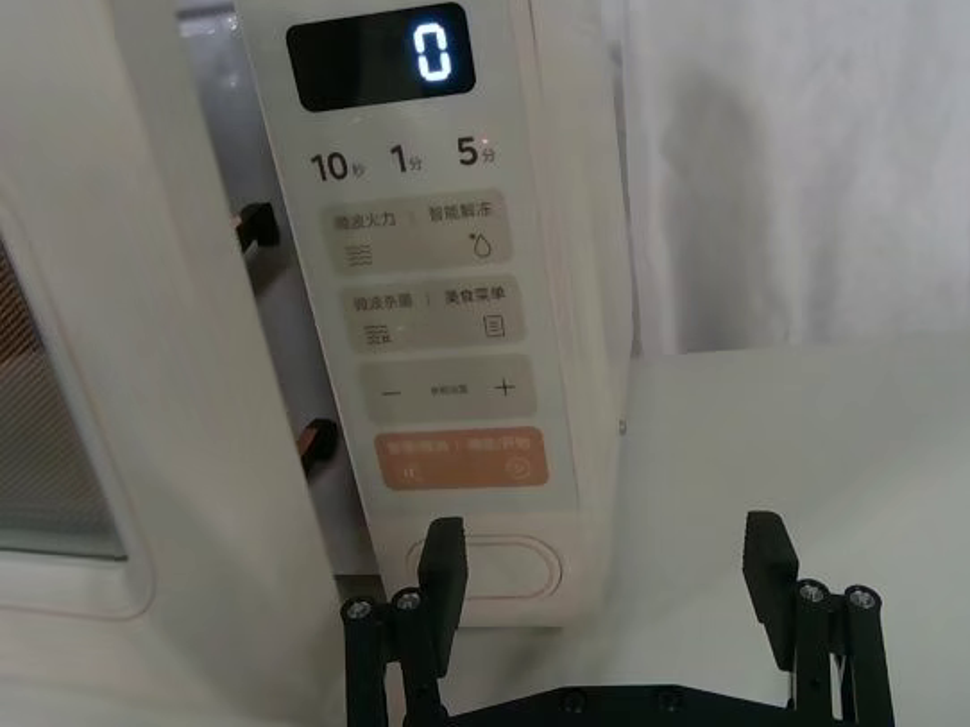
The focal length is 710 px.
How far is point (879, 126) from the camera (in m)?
0.51
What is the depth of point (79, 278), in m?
0.14
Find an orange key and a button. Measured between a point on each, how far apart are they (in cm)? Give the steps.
Orange key: pixel (457, 459), depth ≈ 23.8 cm
Button: pixel (493, 563), depth ≈ 25.2 cm
Gap across the image ≈ 4.2 cm
Depth gap = 25.2 - 23.8 = 1.4 cm
Total distance = √(gap across the image² + depth gap²) = √(4.2² + 1.4²) = 4.4 cm
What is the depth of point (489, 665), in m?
0.27
